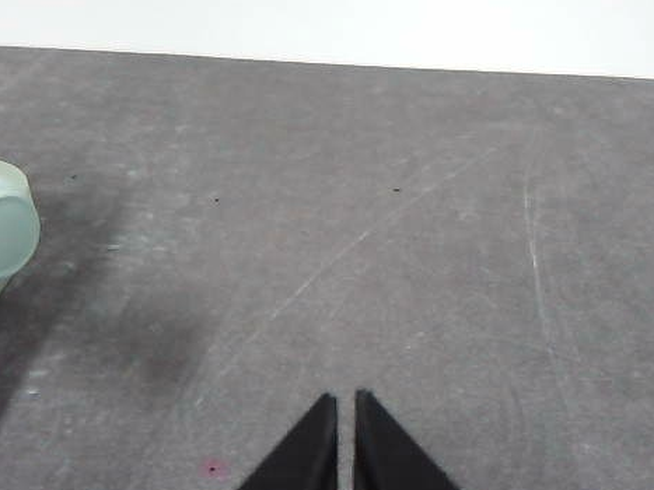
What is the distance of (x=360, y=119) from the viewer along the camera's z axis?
21.57 inches

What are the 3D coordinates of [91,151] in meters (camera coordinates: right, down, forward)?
(-0.172, -0.068, 0.471)

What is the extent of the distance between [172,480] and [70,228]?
0.20 metres

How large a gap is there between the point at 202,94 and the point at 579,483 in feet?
1.50

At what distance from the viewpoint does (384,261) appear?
1.210 ft

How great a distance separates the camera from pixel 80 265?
353mm

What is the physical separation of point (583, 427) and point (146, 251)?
248mm

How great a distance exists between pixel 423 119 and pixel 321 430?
1.577 feet

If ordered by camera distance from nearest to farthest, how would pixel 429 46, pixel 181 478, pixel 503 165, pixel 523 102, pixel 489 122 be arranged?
pixel 181 478, pixel 503 165, pixel 489 122, pixel 523 102, pixel 429 46

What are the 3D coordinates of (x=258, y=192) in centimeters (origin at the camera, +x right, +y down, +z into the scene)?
(-4.7, -3.6, 43.2)

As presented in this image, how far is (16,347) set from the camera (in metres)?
0.30

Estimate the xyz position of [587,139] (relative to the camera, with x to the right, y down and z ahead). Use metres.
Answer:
(0.220, -0.089, 0.534)

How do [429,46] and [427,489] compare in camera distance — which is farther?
[429,46]

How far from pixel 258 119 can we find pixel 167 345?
11.10 inches

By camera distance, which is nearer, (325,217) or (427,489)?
(427,489)

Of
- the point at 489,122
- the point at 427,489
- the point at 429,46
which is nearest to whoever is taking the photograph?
the point at 427,489

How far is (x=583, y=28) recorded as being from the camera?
2.121 feet

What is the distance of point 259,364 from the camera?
293 mm

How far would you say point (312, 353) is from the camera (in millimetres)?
301

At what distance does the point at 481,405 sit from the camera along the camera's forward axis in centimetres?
27.6

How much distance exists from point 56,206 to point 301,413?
230 mm

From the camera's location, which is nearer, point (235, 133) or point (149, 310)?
point (149, 310)

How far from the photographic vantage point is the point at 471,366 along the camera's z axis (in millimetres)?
297
